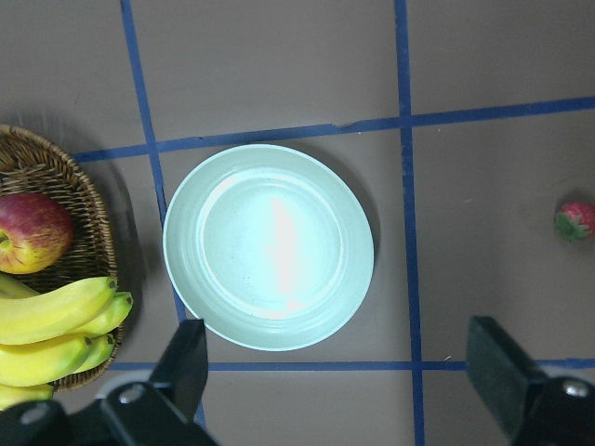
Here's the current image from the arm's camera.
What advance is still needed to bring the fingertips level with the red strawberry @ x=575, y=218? About 201 millimeters
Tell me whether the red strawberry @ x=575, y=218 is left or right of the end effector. Right
